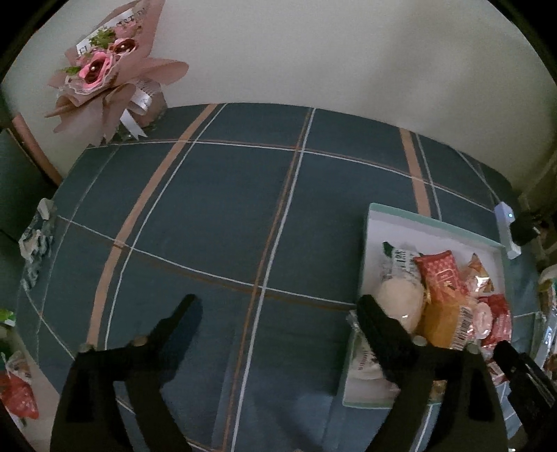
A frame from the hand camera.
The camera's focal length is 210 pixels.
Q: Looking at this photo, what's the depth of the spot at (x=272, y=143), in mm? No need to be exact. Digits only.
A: 337
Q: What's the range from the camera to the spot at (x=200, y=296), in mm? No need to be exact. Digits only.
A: 228
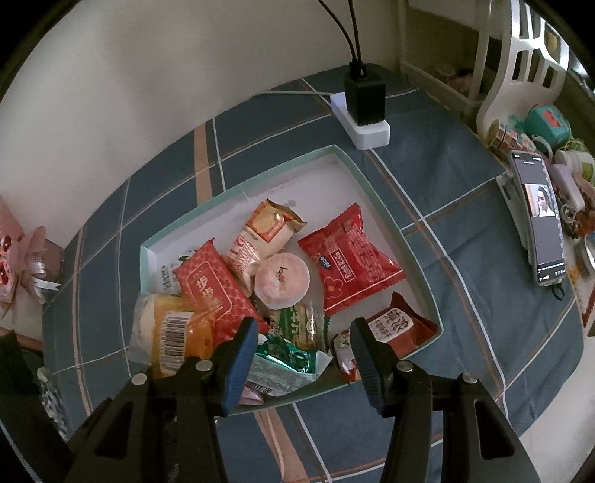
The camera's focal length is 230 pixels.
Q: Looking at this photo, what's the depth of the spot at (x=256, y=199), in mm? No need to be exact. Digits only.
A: 270
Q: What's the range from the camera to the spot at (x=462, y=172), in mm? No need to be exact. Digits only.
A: 226
